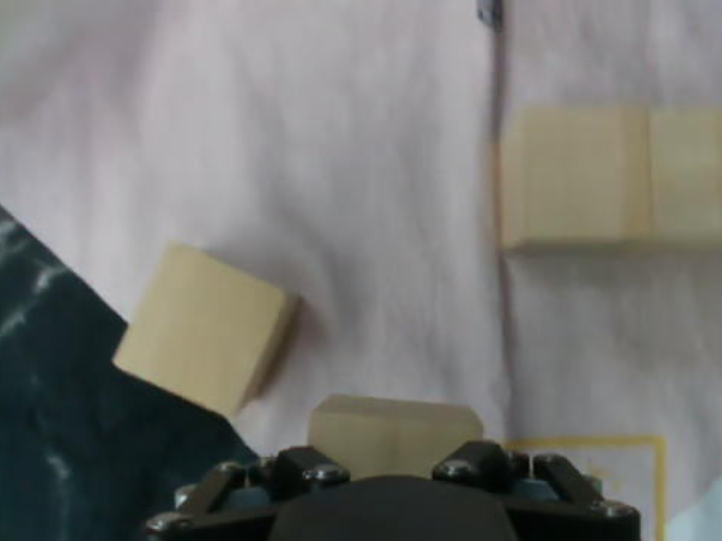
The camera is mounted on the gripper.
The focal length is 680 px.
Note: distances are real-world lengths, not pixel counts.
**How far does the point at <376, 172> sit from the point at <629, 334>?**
The 3D distance between the point at <629, 334> and the point at <376, 172> comes to 16.2 cm.

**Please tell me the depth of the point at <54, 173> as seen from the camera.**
The point at <54, 173> appears at a camera distance of 37.4 cm.

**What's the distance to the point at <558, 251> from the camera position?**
The z-distance from the camera to the point at <558, 251> is 35.4 cm.

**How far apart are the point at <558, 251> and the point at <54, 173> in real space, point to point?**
Measured point to point, the point at <558, 251> and the point at <54, 173> are 27.1 cm apart.

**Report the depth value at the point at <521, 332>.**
The range from the camera to the point at <521, 332> is 36.1 cm.

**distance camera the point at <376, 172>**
In this image, the depth of the point at <376, 172> is roughly 36.7 cm.

